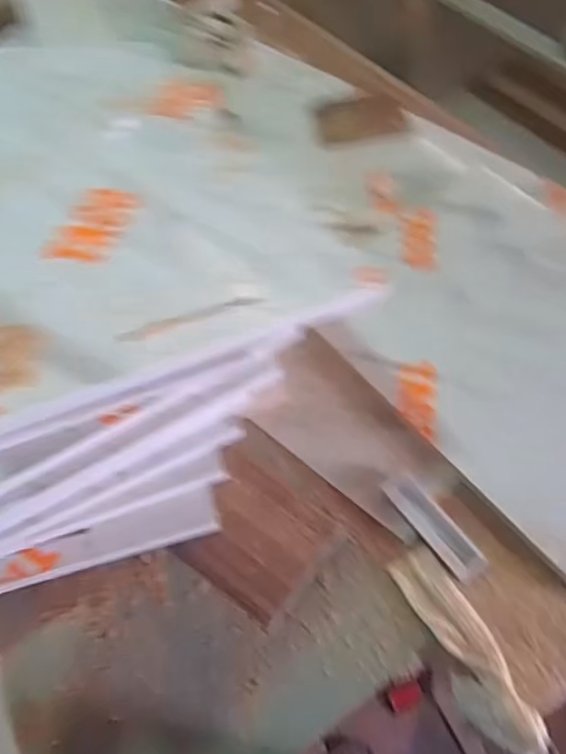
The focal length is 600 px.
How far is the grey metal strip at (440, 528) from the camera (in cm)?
66.0
